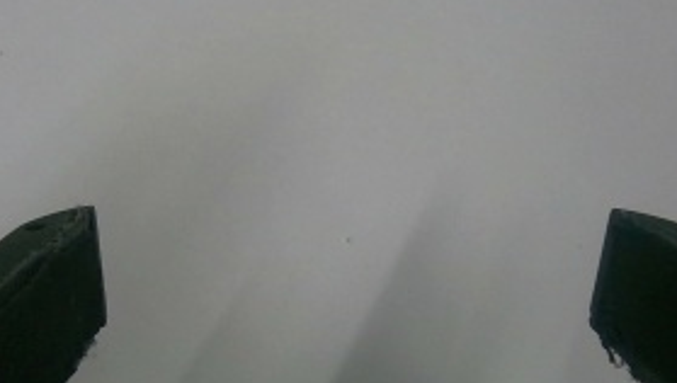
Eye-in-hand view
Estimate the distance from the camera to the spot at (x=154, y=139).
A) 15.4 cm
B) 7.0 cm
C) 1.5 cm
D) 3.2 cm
A)
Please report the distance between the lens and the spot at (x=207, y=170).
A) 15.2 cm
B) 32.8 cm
A)
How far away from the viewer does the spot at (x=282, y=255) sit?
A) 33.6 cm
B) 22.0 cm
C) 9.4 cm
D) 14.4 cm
D)
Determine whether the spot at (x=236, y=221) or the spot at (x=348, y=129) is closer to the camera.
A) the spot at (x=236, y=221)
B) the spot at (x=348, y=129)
A)
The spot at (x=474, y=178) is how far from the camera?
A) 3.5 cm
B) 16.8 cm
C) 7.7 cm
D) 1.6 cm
B)
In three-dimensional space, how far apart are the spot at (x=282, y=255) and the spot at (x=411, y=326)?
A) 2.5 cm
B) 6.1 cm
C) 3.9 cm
C)
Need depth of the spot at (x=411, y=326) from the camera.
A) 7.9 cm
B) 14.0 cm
B)
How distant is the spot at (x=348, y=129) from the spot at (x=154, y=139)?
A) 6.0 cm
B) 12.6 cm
A)
